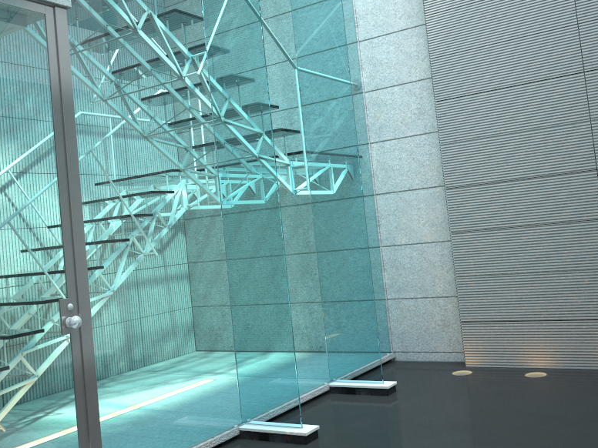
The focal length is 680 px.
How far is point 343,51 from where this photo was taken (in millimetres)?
4313

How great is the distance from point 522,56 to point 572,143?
2.19ft

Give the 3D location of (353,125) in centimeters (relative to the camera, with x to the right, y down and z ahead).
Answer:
(34, -62, 430)

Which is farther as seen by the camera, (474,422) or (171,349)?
(474,422)

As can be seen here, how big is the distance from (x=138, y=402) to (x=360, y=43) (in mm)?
3355

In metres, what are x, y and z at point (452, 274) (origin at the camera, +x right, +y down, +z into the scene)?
(1.11, 0.36, 4.99)

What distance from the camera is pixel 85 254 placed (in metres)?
2.89

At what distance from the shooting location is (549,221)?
14.5 feet

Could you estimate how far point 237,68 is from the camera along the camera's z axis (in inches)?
142

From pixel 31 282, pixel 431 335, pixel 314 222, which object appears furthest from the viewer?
pixel 431 335

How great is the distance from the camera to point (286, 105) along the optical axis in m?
4.34

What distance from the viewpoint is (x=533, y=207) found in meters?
4.48

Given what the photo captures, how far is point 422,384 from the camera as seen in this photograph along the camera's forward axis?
4.40 meters

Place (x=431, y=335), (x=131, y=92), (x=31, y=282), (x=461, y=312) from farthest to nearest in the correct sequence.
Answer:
(x=431, y=335) → (x=461, y=312) → (x=131, y=92) → (x=31, y=282)

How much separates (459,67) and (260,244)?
6.90 ft

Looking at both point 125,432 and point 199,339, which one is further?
point 199,339

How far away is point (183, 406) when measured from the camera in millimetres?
3315

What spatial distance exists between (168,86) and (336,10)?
1443 millimetres

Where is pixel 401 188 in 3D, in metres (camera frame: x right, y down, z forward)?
(0.78, -0.27, 5.16)

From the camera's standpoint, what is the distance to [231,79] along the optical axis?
3.62 m

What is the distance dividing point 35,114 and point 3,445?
4.17 ft

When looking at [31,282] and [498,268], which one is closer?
[31,282]

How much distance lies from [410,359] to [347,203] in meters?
1.52
